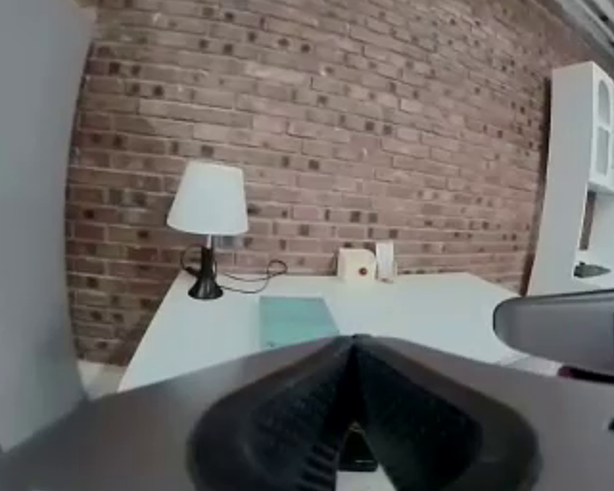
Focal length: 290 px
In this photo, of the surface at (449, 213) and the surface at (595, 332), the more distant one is the surface at (449, 213).
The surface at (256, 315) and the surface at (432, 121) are 970 millimeters apart.
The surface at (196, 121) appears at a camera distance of 827 millimeters.
